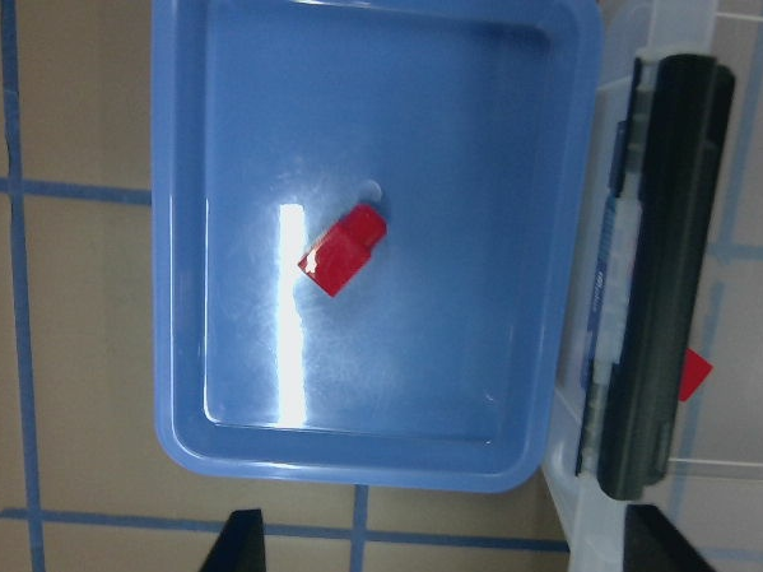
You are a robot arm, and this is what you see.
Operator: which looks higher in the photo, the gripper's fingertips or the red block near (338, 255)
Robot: In the photo, the red block near (338, 255) appears higher than the gripper's fingertips.
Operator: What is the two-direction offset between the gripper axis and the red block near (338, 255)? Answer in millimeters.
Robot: Move the gripper 47 millimeters to the left and 67 millimeters up.
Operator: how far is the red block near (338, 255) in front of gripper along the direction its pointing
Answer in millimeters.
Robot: 198 millimeters.
